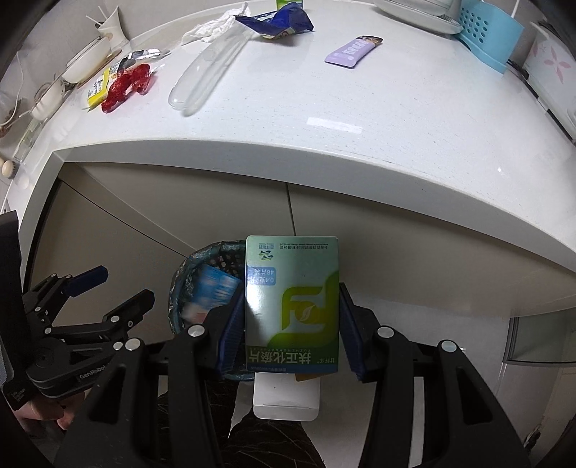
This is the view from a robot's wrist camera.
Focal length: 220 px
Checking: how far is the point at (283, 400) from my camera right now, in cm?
12.0 cm.
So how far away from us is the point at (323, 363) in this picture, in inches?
3.8 in.
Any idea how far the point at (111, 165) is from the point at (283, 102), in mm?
286 mm.
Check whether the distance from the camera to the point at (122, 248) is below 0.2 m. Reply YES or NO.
NO.
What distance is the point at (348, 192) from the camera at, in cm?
14.0 cm.
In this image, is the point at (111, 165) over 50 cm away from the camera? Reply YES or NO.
NO.
